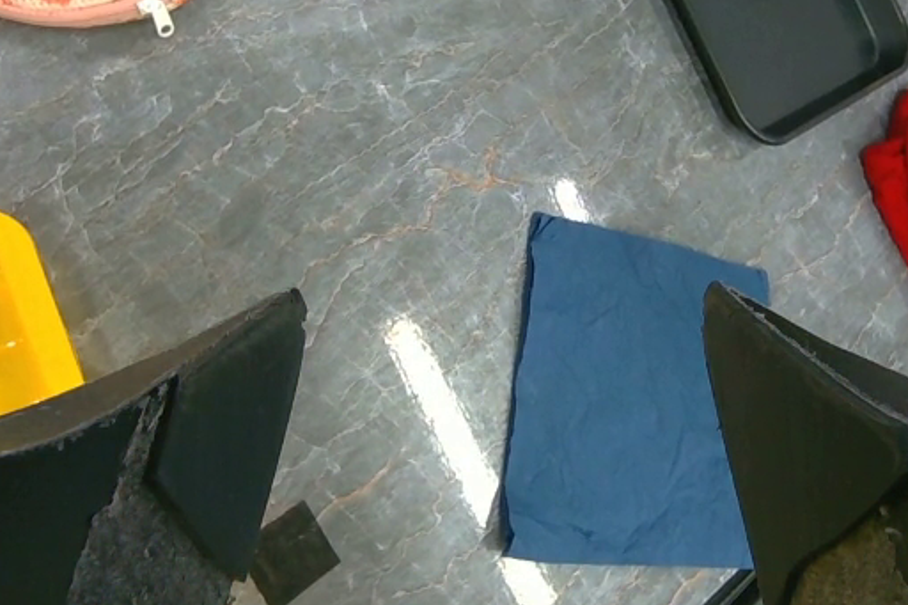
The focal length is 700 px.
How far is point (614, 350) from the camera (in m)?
0.434
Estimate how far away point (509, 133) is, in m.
0.431
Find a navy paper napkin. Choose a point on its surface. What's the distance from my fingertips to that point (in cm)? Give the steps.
Where the fingertips would meet: at (500, 306), depth ≈ 14.9 cm
Navy paper napkin: at (618, 474), depth ≈ 41.8 cm
Ahead = object depth − fingertip depth = 41.8 − 14.9 = 26.9 cm
Right of the fingertips ≈ 6.8 cm
Down from the fingertips ≈ 13.6 cm
Straight-line distance = √(ahead² + right² + down²) = √(26.9² + 6.8² + 13.6²) = 30.9 cm
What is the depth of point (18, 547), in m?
0.064
